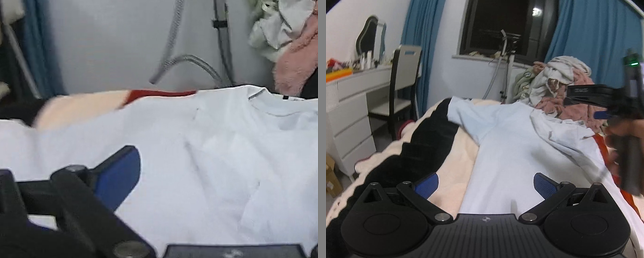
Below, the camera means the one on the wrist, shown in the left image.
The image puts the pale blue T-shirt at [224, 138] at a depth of 0.35 meters.
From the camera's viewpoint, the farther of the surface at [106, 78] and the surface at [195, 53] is the surface at [106, 78].
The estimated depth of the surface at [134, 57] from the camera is 1.66 meters.
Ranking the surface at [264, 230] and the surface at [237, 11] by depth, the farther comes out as the surface at [237, 11].
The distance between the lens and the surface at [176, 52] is 1.49 meters.
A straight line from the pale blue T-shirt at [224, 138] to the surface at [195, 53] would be 1.15 meters long.
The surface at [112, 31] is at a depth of 1.61 meters.
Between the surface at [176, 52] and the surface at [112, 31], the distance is 0.35 meters.
